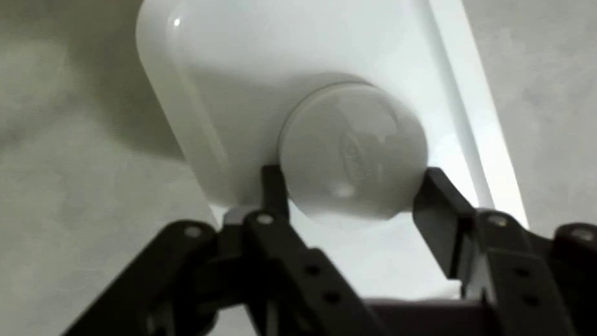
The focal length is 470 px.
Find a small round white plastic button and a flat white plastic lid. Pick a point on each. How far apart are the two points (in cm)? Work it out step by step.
Small round white plastic button: pixel (353, 146), depth ≈ 15.9 cm
Flat white plastic lid: pixel (300, 24), depth ≈ 15.3 cm
Offset in the image plane ≈ 4.4 cm
Depth offset = 15.9 - 15.3 = 0.6 cm
Distance = √(offset in the image plane² + depth offset²) = √(4.4² + 0.6²) = 4.4 cm
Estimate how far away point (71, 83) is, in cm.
31.2
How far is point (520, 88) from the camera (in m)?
0.35
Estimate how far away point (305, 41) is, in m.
0.16
